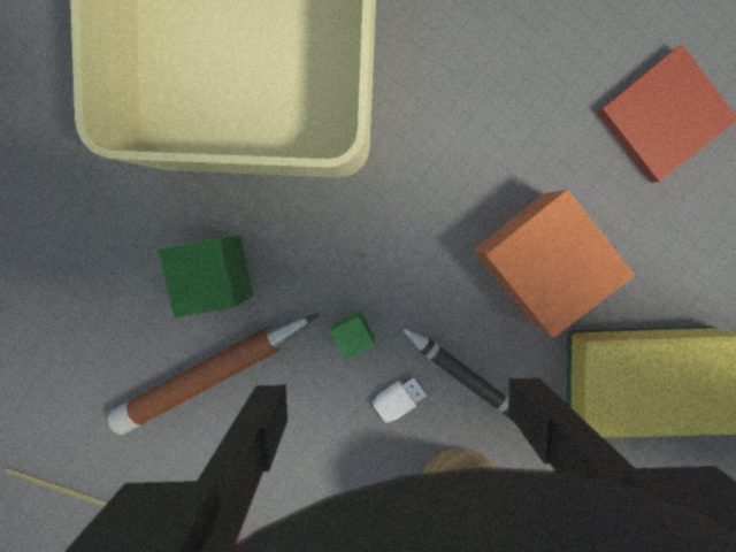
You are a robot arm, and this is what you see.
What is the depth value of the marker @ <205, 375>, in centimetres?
27.7 cm

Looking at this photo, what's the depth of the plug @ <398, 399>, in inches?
11.1 in

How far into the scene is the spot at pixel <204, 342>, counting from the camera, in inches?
11.5 in

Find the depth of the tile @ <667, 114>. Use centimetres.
25.7 cm

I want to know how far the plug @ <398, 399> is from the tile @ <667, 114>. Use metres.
0.223 m

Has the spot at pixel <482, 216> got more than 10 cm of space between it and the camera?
Yes

